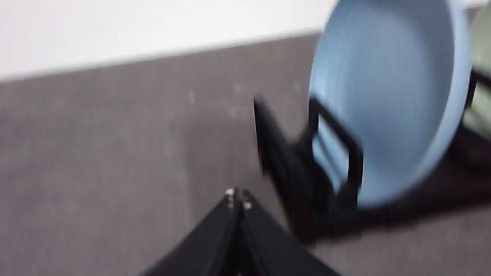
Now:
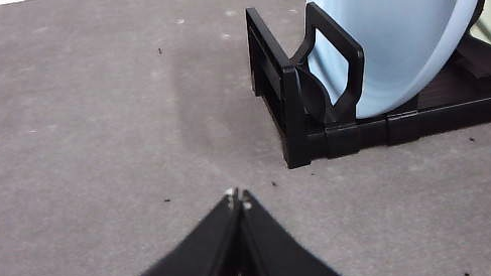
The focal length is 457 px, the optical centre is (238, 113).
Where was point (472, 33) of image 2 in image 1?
[465, 122]
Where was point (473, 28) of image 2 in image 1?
[466, 117]
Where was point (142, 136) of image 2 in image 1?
[156, 217]
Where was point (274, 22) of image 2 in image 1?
[279, 99]
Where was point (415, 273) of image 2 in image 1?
out of view
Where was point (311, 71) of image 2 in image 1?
[314, 153]
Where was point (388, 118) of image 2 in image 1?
[388, 209]
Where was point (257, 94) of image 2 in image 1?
[264, 174]
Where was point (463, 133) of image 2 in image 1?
[458, 220]
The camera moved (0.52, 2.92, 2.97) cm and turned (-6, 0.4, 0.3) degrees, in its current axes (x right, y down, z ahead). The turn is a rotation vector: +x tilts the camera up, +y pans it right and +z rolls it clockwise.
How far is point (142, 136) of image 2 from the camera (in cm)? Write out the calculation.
In image 1: (156, 217)
Lens distortion: small
Corrected for the turn = (156, 217) rotated by (6, -0.4, -0.3) degrees = (155, 168)
Parallax in y = 168 - 136 = 32 px
Pixels from centre = 168 - 113 = 55 px
Depth = (focal length · move down - pixels from centre · move ahead) / parallax = (457 · 2.92 - 55 · 2.97) / 32 = (1334.44 - 163.35) / 32 = 1171.09 / 32 = 36.6 cm
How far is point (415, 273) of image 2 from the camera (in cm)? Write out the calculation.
In image 1: out of view, so can't triangulate
Depth ≈ 23.9 cm
